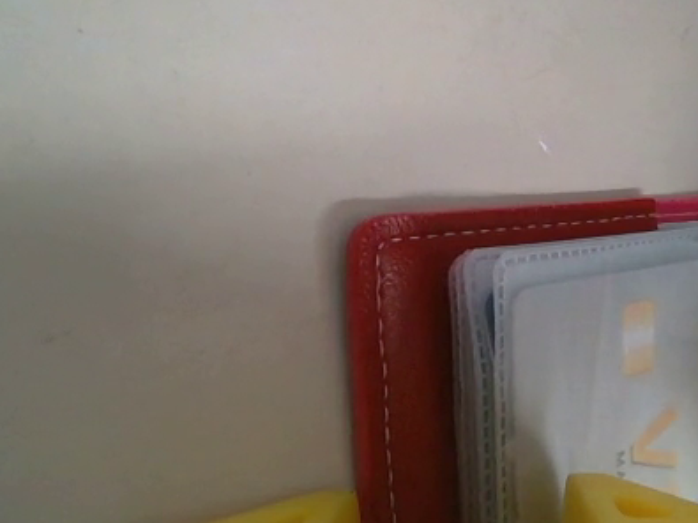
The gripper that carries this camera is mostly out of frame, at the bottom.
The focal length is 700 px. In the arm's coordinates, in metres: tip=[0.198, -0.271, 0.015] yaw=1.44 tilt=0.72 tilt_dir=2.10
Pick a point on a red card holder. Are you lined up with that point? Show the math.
Red card holder: pixel (410, 410)
Where the gripper would land if it went straight down: (457, 508)
Offset right in the picture ≈ -0.008 m
Offset up in the picture ≈ 0.015 m
Picture right, in the arm's axes = (cos(yaw), sin(yaw)) = (cos(1.44), sin(1.44)) = (0.130, 0.991)
Picture up, in the arm's axes = (-sin(yaw), cos(yaw)) = (-0.991, 0.130)
Move = offset right × picture right + offset up × picture up = -0.008 × (0.130, 0.991) + 0.015 × (-0.991, 0.130) = (-0.016, -0.006) m
New position = tip + move = (0.198, -0.271) + (-0.016, -0.006) = (0.182, -0.277) m
Distance to move = √((-0.016)² + (-0.006)²) = 0.017 m
Lined up (within 0.02 m)? 0.017 < 0.02, so yes
